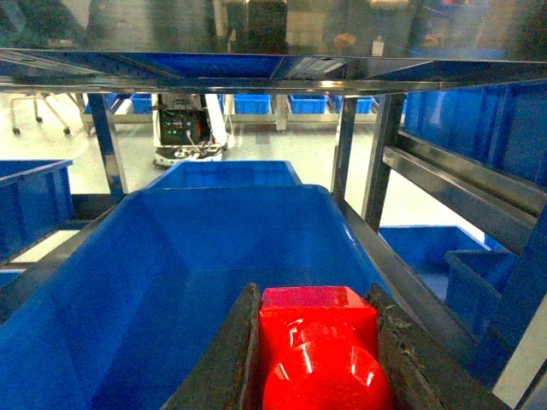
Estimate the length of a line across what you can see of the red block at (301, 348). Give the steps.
Real size ≈ 2.9 cm
Opposite edges: (261, 348), (377, 348)
Apparent size = 377 - 261 = 116 px
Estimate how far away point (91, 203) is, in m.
1.067
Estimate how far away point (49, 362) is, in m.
0.315
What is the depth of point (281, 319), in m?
0.083
